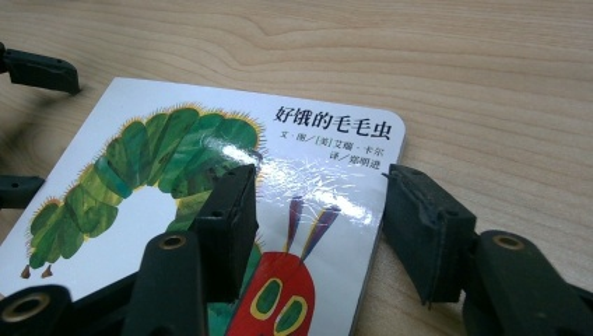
(1) Let me know the depth of the cover at <140, 161>.
Solution: 6.1 in
(2) Distance of the surface at <334, 53> from the lens?
Solution: 6.3 in
(3) Are the camera and the surface at <277, 202> separated by more than 1.8 in? True or false?
Solution: true
